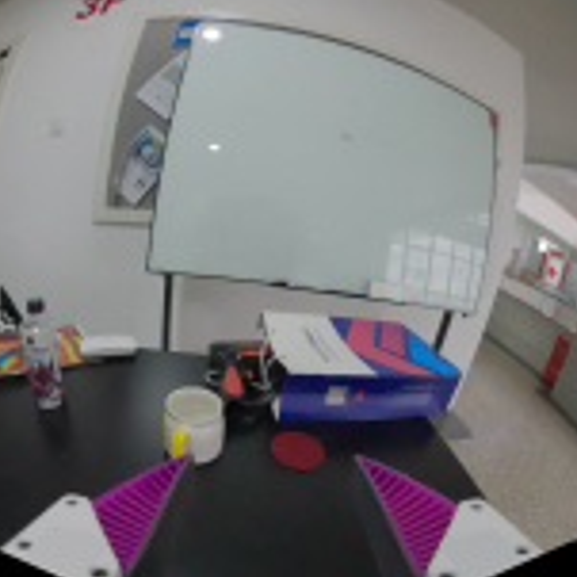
How far from the camera would you say the large whiteboard at (326, 170) is?
Options: 66.3 cm | 44.1 cm | 99.8 cm
-> 99.8 cm
What's the camera's distance to the dark table at (78, 445)?
Options: 143.6 cm | 74.4 cm | 38.5 cm
-> 38.5 cm
Tell me the distance between the camera and the red label at (47, 372).
Options: 8.1 cm | 24.2 cm | 14.0 cm | 41.8 cm
-> 41.8 cm
Estimate depth: pixel (273, 502).
Options: 38.1 cm | 26.4 cm
-> 38.1 cm
Estimate the distance between the camera and pixel (70, 391).
Options: 49.8 cm | 102.6 cm
-> 49.8 cm
Find how much deeper pixel (479, 345) is than pixel (273, 376) in this image.
Options: 174.4 cm | 92.6 cm | 328.7 cm
-> 328.7 cm
Which of these two is further from the camera: pixel (273, 296), pixel (521, 235)?
Options: pixel (273, 296) | pixel (521, 235)
-> pixel (521, 235)
Range to pixel (452, 349)?
Options: 92.1 cm | 180.8 cm
-> 180.8 cm
